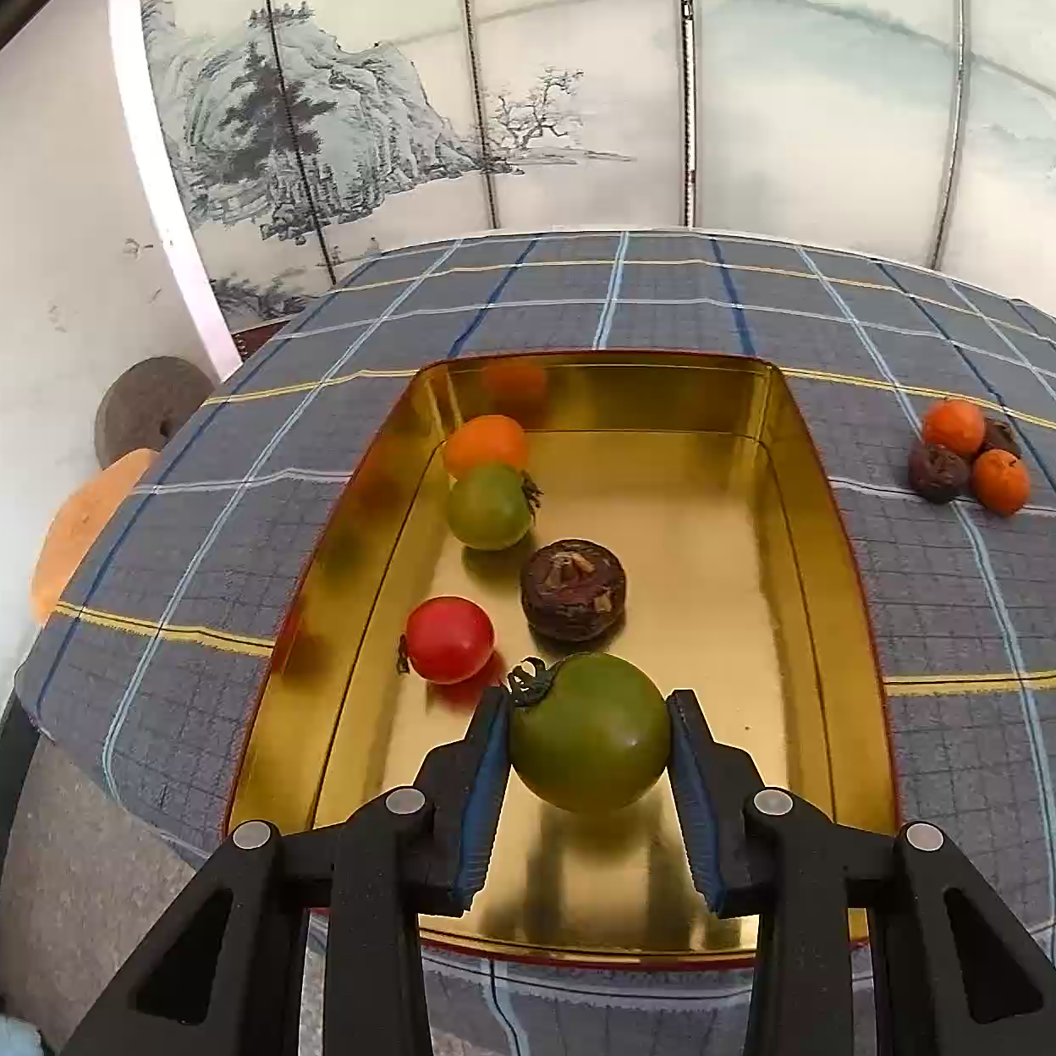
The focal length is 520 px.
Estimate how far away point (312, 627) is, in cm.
15.8
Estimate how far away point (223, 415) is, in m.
0.331
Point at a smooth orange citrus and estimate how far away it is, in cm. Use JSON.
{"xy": [486, 445], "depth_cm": 22.2}
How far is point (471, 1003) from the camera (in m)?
0.125
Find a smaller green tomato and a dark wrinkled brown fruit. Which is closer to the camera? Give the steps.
Smaller green tomato: at (488, 507), depth ~ 19.9 cm
Dark wrinkled brown fruit: at (573, 589), depth ~ 17.7 cm
Comparison: 17.7 < 19.9
Answer: dark wrinkled brown fruit
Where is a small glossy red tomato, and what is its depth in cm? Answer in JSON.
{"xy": [448, 640], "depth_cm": 16.5}
